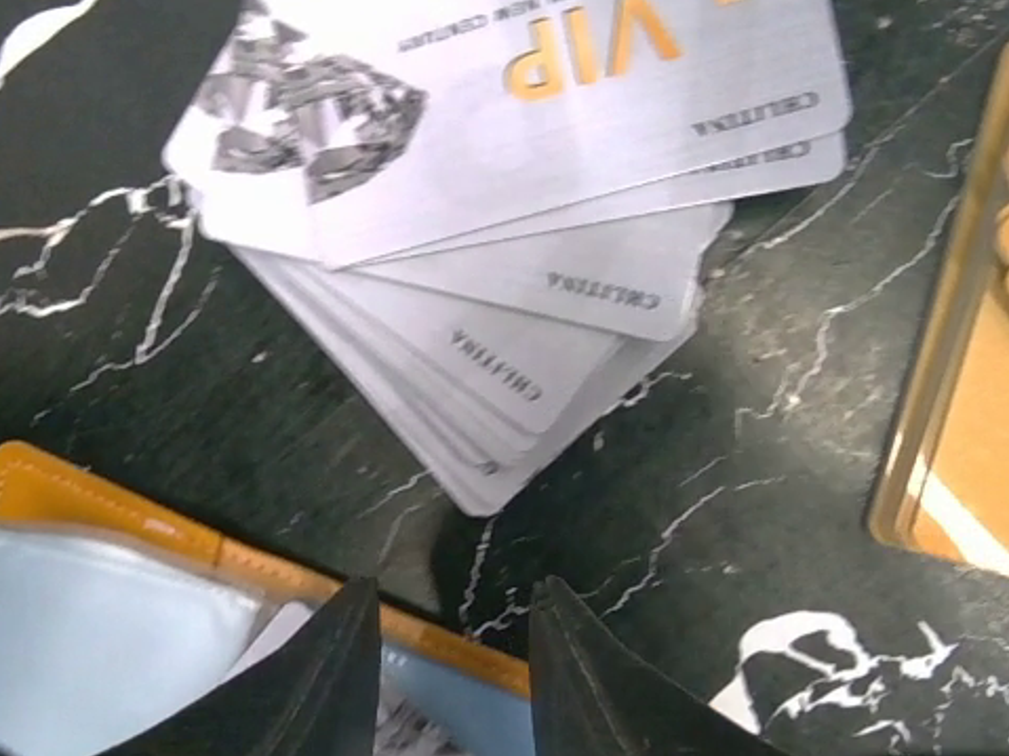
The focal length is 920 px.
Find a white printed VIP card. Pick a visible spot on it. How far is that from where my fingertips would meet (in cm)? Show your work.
Where the fingertips would meet: at (451, 596), depth ≈ 14.9 cm
White printed VIP card: at (508, 89), depth ≈ 14.6 cm
Forward = object depth − fingertip depth = 14.6 − 14.9 = -0.3 cm
Right of the fingertips ≈ 0.9 cm
Down from the fingertips ≈ -8.2 cm
Distance = √(forward² + right² + down²) = √((-0.3)² + 0.9² + (-8.2)²) = 8.3 cm
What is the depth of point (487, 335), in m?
0.154
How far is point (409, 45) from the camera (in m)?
0.149
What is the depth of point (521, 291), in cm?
15.0
